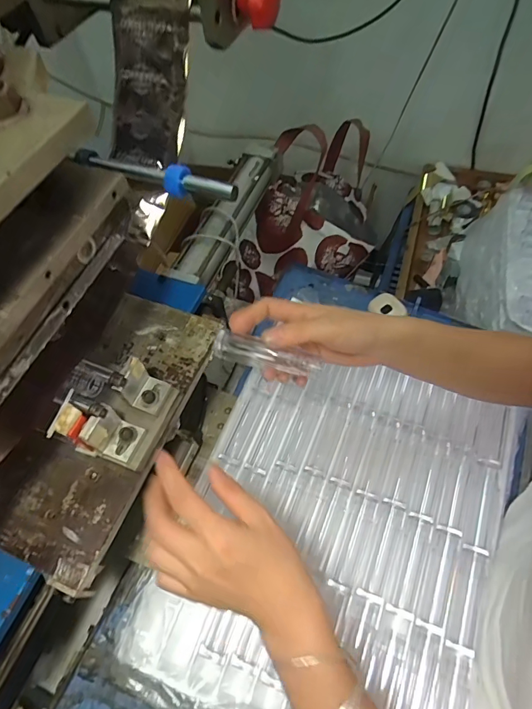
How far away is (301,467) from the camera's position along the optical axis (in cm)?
45.9

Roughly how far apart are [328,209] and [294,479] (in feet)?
2.096

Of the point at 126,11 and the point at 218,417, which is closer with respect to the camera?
the point at 126,11

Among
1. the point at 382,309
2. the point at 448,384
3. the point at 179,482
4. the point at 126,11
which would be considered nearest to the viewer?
the point at 179,482

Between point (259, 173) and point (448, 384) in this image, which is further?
point (259, 173)

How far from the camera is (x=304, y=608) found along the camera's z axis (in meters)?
0.285

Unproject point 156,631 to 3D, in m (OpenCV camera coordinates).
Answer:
(-0.098, 0.250, 0.388)

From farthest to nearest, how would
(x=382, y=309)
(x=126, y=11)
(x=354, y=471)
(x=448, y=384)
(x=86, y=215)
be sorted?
(x=382, y=309)
(x=354, y=471)
(x=448, y=384)
(x=126, y=11)
(x=86, y=215)

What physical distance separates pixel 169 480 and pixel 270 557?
0.086 meters

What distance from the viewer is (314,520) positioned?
1.426 ft

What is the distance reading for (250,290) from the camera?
815mm

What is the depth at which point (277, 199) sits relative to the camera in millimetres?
715

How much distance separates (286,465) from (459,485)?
0.611 ft

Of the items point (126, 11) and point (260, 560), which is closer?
point (260, 560)

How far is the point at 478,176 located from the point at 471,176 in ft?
0.075

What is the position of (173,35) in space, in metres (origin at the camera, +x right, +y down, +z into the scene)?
(-0.072, -0.246, 0.332)

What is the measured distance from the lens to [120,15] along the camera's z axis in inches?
13.27

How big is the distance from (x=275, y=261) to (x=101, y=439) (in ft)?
1.634

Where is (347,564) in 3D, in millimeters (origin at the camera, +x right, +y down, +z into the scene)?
(79, 204, 419)

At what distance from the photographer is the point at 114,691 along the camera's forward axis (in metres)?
0.417

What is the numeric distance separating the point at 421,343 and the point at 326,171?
608mm

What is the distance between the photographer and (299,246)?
72.6cm

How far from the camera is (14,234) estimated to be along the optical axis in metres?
0.257
